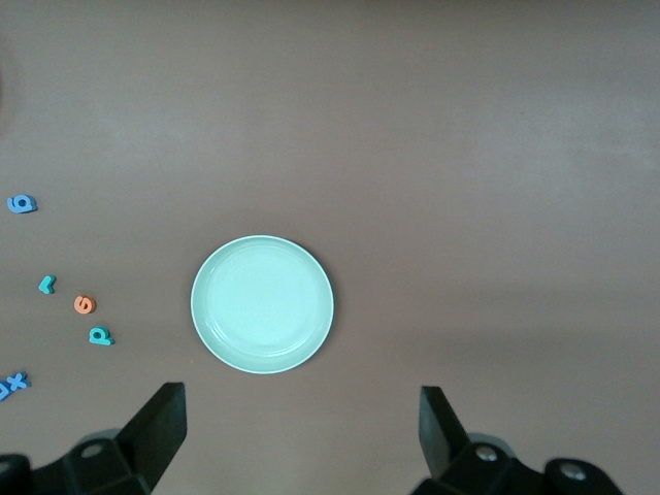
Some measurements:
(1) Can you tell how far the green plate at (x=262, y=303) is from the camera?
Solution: 57.4 cm
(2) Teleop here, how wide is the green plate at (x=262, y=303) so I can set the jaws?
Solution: 20.1 cm
